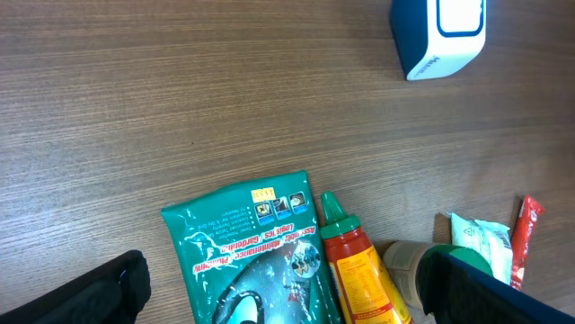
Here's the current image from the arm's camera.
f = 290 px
Question: The bottle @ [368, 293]: move left or right to align with the gripper?
Answer: left

Question: In this photo, is the gripper on the left or the right side of the pack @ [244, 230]?
Answer: right

Question: To place the pack at the bottle, would a person move it down or up in the picture?
Answer: down

